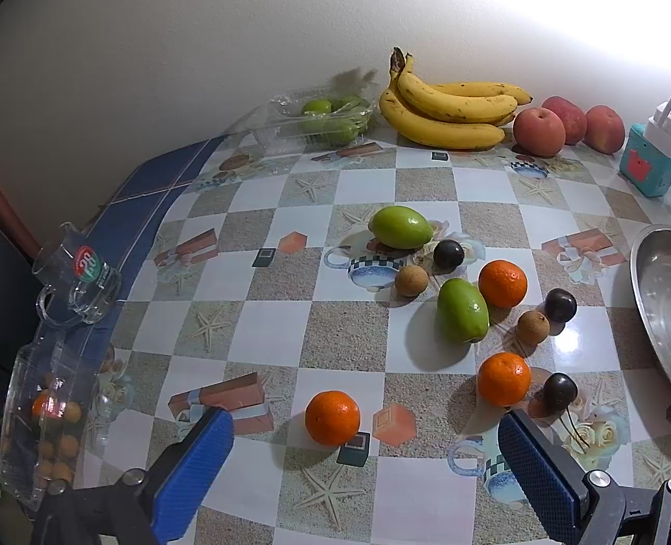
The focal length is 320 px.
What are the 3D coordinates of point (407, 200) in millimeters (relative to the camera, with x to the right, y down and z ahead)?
(74, -77, 325)

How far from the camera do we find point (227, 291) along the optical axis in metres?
0.302

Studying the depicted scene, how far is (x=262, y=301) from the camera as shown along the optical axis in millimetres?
284

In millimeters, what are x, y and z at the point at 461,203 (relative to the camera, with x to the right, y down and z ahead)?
(129, -75, 307)

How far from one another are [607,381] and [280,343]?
27.0 cm

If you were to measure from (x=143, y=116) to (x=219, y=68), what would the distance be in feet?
0.701

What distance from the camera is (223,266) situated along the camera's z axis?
32.4 cm

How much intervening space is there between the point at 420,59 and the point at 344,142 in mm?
196

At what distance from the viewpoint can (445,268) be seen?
26.4cm

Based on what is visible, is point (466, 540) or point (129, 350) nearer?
point (466, 540)

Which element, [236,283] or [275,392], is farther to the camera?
[236,283]

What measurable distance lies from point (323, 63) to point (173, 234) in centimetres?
35.2

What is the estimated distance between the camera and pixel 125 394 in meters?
0.252

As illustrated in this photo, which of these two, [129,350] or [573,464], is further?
[129,350]

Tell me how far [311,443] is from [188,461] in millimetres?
144

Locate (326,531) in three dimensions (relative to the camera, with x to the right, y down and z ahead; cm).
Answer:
(-1.0, 16.6, 15.6)

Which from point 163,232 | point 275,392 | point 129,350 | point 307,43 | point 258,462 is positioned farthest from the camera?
point 307,43

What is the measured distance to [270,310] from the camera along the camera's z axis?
10.87 inches

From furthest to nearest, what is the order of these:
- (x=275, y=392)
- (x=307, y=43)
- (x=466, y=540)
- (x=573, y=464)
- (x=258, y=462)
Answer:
(x=307, y=43) > (x=275, y=392) > (x=258, y=462) > (x=466, y=540) > (x=573, y=464)

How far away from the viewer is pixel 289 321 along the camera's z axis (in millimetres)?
264

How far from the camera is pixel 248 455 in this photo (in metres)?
0.199

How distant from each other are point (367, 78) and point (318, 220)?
0.989ft

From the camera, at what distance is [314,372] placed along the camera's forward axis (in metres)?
0.231
